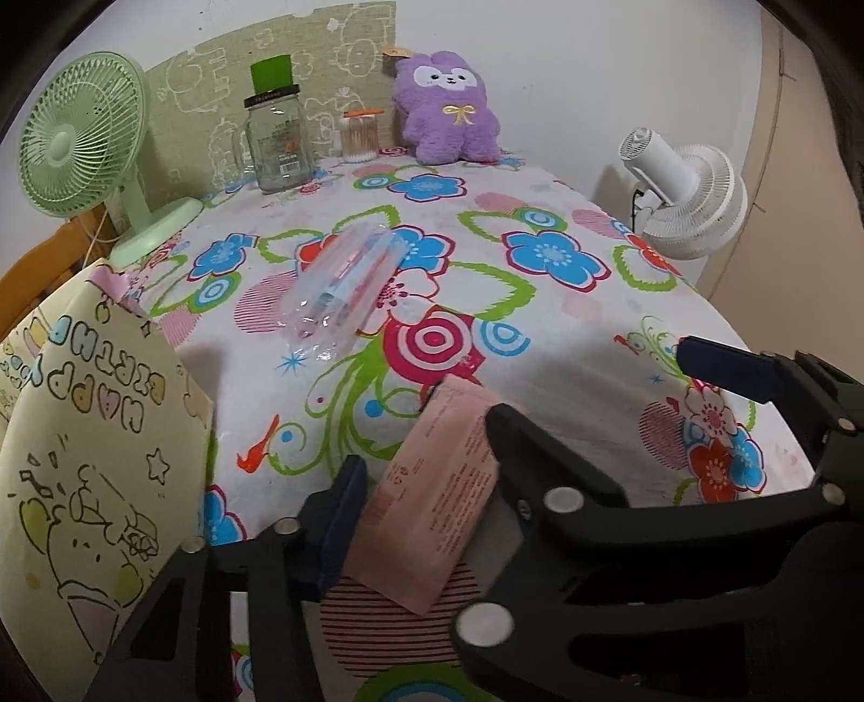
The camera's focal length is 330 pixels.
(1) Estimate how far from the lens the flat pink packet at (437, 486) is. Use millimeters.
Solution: Roughly 117 mm.
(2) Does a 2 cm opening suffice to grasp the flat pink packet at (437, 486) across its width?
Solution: no
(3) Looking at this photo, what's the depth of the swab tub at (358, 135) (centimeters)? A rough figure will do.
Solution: Its depth is about 36 cm.
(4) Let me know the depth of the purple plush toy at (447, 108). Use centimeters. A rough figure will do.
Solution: That's 33 cm.
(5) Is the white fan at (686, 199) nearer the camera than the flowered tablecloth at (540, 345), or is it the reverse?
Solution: The flowered tablecloth is nearer the lens.
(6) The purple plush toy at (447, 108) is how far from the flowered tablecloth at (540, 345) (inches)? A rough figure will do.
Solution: Roughly 15 in.
